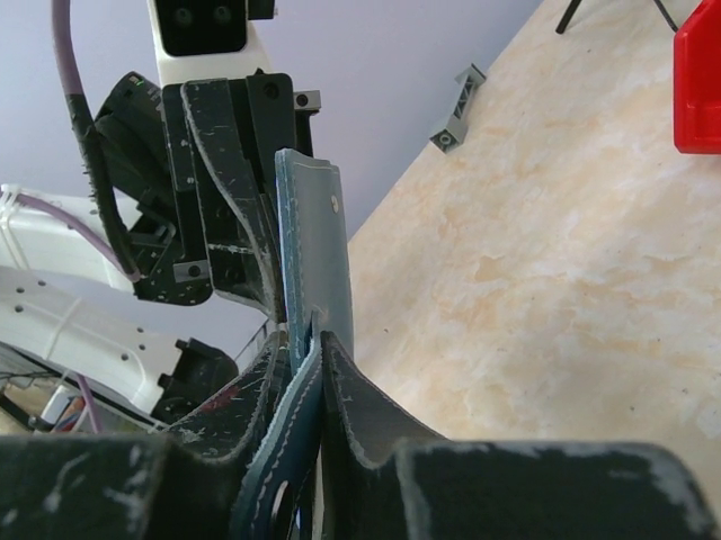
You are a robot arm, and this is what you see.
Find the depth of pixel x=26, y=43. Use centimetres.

about 59.6 centimetres

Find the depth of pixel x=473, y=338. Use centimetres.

about 39.7 centimetres

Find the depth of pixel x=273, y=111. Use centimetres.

about 22.0 centimetres

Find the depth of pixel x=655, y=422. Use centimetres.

about 25.4 centimetres

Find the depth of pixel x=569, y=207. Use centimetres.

about 40.0 centimetres

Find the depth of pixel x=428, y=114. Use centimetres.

about 75.0 centimetres

